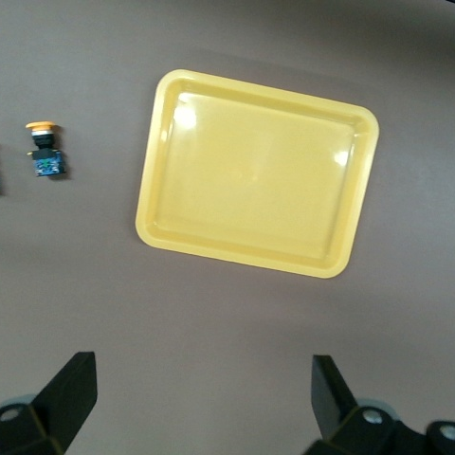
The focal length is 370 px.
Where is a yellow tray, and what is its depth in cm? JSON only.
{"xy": [255, 172], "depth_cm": 57.5}
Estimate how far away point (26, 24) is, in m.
0.541
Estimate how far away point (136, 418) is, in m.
0.628
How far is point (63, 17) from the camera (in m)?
0.540
